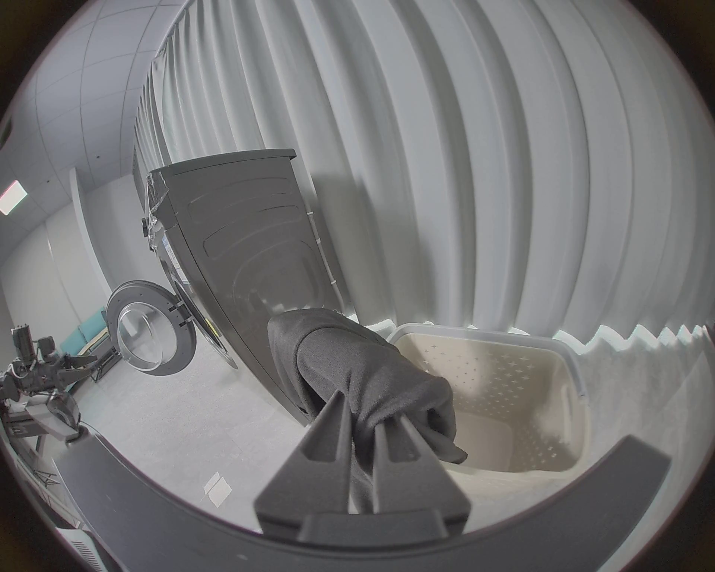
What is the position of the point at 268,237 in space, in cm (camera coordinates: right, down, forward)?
(-23.2, -12.1, 46.3)

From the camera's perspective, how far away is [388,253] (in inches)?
27.68

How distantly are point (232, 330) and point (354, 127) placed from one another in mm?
666

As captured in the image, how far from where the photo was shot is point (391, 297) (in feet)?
2.653

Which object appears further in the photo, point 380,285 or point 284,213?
point 380,285

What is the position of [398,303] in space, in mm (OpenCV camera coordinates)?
(168, 79, 807)

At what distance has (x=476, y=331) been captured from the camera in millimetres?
355

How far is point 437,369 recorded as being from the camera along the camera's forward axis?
0.453 m

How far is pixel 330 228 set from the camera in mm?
751

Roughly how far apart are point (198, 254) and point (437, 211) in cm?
65.2

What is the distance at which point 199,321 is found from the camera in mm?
636

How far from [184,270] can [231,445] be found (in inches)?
28.49

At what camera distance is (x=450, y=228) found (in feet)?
1.815

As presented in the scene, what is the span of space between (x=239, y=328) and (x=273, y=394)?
0.222 metres

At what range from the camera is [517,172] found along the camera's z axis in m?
0.384

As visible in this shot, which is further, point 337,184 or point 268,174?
point 337,184

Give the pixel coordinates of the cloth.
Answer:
(358, 368)
